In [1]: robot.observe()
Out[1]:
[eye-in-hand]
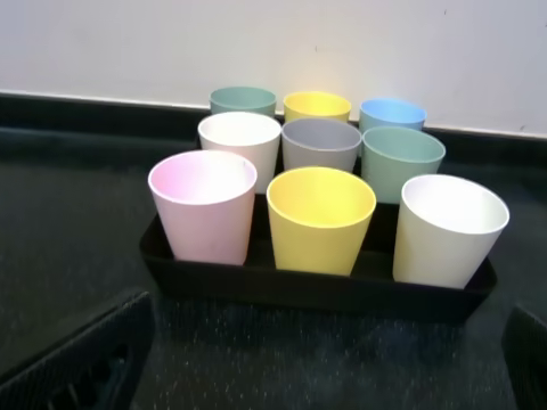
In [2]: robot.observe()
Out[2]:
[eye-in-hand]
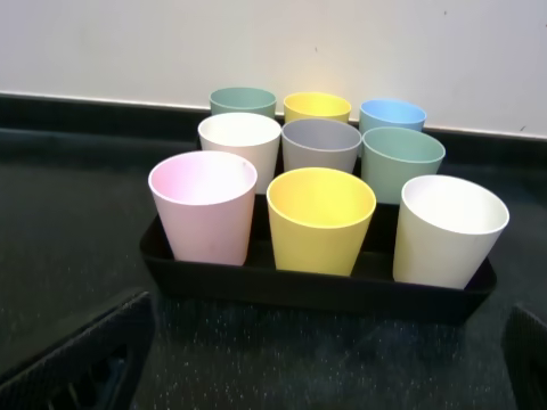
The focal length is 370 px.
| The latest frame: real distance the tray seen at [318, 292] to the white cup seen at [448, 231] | 102 millimetres. |
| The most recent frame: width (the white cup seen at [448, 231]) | 66 millimetres. |
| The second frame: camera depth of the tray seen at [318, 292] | 273 millimetres. |
